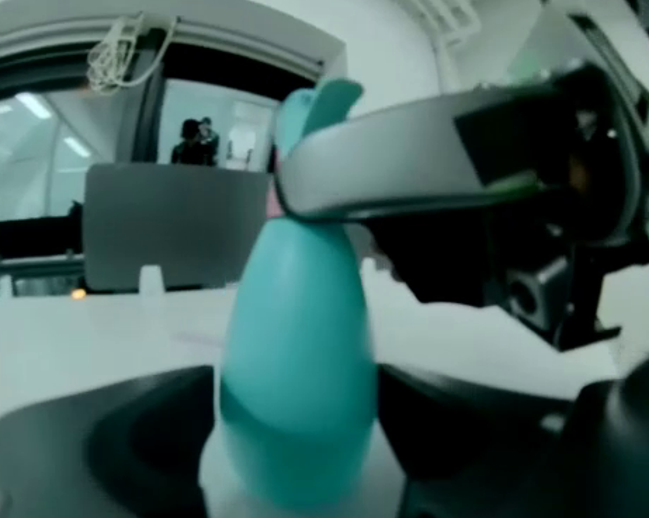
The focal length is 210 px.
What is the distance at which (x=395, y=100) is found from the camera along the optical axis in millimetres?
962

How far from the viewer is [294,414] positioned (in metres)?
0.063

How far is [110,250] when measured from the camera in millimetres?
267

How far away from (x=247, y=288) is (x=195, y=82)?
1.299 meters

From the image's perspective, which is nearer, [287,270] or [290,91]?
[287,270]

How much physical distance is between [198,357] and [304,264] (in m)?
0.173

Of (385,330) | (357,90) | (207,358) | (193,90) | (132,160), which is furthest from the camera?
(193,90)

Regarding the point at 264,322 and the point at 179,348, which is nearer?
the point at 264,322

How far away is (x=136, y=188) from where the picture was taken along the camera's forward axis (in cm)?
28.2

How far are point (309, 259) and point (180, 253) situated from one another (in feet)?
1.226

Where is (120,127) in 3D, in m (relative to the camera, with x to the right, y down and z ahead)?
(-0.678, -0.467, 0.457)

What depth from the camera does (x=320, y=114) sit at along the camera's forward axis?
0.241ft

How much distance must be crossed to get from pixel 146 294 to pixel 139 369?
0.245m

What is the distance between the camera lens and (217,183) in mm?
367

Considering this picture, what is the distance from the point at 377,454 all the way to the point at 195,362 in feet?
0.548

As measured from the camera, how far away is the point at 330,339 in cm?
8.0

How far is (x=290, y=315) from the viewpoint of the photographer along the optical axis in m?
0.078

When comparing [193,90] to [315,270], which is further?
[193,90]

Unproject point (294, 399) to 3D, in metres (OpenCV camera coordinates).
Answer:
(-0.011, 0.056, 0.074)

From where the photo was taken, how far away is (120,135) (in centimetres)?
46.2

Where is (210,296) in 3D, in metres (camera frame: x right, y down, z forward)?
(-0.213, 0.072, 0.356)

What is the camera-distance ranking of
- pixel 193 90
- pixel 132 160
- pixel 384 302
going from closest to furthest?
pixel 384 302, pixel 132 160, pixel 193 90

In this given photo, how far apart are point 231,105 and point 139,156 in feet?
1.992
